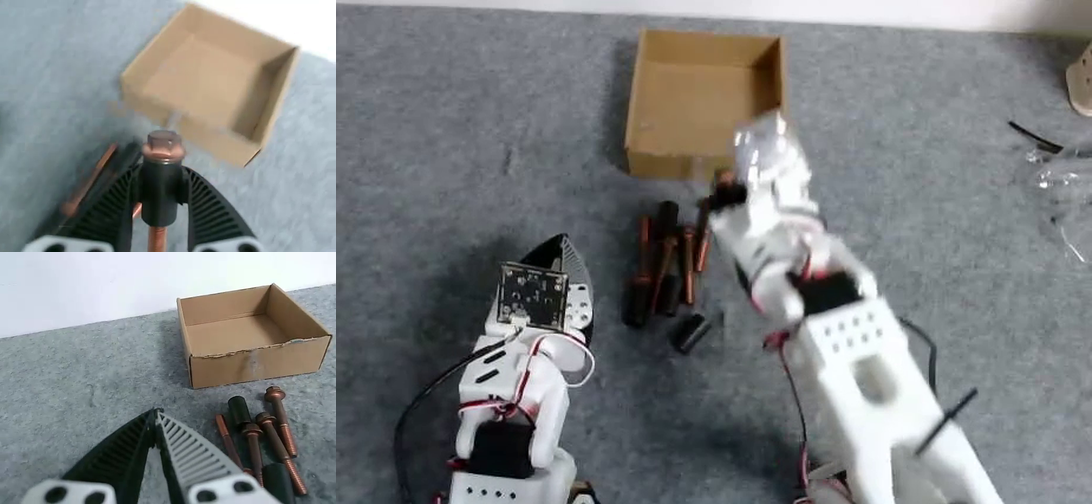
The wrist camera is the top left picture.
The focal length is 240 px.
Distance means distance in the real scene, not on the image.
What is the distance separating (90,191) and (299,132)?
242mm

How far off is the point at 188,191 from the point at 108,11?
34.3 centimetres

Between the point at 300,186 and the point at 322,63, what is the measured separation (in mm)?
202

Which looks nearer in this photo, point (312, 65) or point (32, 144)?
point (32, 144)

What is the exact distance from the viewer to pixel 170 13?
375mm

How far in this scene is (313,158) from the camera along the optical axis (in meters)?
0.27

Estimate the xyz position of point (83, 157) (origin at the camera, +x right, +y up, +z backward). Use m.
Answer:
(-0.093, -0.032, -0.244)

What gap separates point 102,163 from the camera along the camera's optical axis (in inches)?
9.29

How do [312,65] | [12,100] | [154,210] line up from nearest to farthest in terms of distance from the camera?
[154,210] < [12,100] < [312,65]

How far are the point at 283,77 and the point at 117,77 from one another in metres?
0.20

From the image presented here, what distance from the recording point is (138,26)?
353 millimetres

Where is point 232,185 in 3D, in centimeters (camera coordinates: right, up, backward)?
(6.0, -6.1, -24.3)

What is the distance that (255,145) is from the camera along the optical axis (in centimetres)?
21.1

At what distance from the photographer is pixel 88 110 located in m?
0.27

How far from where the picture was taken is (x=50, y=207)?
0.715 ft

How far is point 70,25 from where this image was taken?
0.34 metres

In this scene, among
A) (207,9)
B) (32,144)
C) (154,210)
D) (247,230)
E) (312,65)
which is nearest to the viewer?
(247,230)

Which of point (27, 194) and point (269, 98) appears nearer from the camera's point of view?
point (27, 194)

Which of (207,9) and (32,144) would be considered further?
(207,9)

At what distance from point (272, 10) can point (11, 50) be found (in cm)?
36.0

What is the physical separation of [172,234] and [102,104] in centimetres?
16.2

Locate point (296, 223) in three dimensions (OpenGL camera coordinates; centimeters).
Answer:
(11.8, -9.4, -22.9)

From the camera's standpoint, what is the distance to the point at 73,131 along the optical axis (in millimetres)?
258
